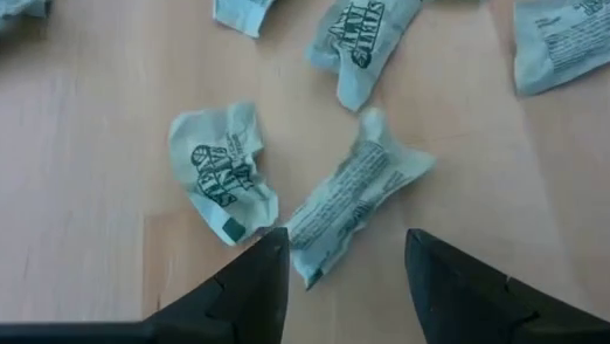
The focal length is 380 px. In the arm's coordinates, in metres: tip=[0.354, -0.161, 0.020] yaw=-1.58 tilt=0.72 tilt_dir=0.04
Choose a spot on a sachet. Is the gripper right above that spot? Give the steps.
Sachet: at (354, 191)
Where the gripper would land: (348, 249)
Offset right in the image: about 0.003 m
Offset up in the image: about 0.016 m
Image right, in the arm's axes = (cos(yaw), sin(yaw)) = (cos(-1.58), sin(-1.58)) = (-0.009, -1.000)
Image up, in the arm's axes = (-sin(yaw), cos(yaw)) = (1.000, -0.009)
Move = offset right * image right + offset up * image up = 0.003 * (-0.009, -1.000) + 0.016 * (1.000, -0.009) = (0.016, -0.003) m
Target = tip + move = (0.354, -0.161) + (0.016, -0.003) = (0.370, -0.164) m
Distance to move = sqrt(0.016^2 + (-0.003)^2) = 0.016 m
Lined up (within 0.02 m)? 0.016 < 0.02, so yes
